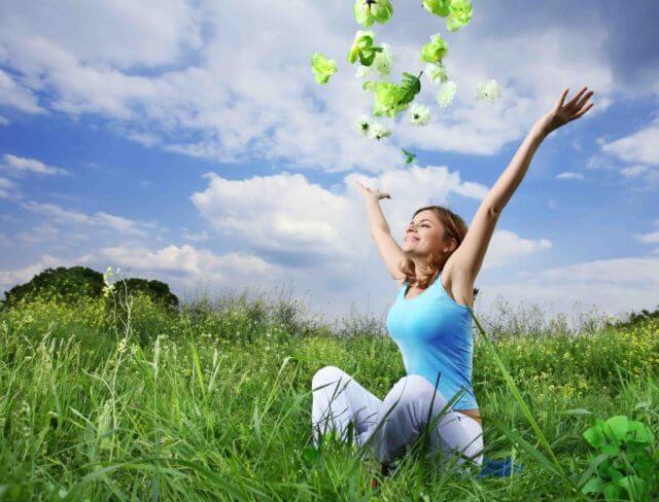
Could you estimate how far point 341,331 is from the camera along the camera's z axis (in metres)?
9.38

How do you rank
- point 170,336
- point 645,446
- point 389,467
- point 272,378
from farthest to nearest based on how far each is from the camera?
point 170,336 > point 272,378 > point 389,467 > point 645,446

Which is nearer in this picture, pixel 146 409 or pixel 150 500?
pixel 150 500

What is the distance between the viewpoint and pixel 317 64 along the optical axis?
2.21 m

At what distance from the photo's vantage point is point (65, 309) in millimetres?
9125

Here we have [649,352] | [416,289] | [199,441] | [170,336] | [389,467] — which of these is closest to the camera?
[199,441]

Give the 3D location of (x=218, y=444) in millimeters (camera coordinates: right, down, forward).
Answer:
(-436, 764, 2316)

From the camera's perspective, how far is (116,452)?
222cm

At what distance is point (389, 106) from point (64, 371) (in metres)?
2.42

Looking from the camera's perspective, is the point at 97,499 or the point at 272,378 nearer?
the point at 97,499

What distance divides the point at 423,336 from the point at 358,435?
0.62 metres

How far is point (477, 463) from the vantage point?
7.83 ft

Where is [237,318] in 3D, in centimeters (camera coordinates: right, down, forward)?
(-145, 106, 927)

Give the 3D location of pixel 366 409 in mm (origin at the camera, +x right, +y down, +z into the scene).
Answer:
(181, 789, 2918)

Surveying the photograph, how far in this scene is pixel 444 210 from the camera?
11.6ft

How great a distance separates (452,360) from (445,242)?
2.46 ft

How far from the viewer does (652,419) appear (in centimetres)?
333

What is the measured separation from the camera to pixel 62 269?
1127 cm

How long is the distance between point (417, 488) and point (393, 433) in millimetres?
706

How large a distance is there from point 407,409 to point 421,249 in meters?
1.16

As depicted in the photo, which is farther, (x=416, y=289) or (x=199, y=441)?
(x=416, y=289)

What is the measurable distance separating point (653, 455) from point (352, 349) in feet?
17.4

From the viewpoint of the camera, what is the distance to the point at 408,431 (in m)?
2.55
